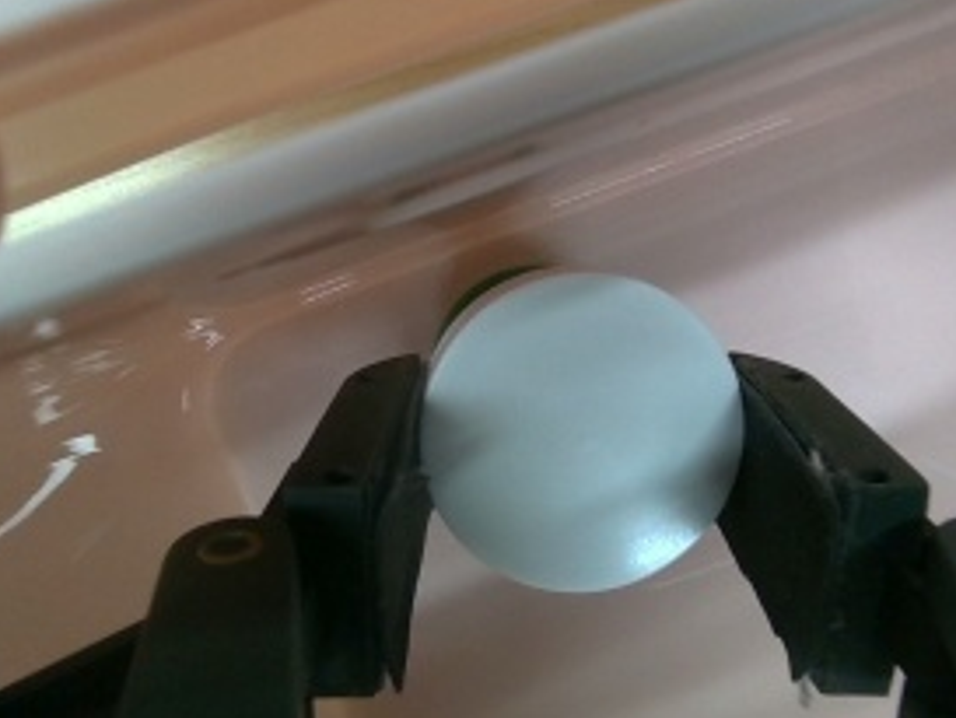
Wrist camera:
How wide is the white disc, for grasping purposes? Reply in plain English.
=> Roughly 3.9 centimetres.
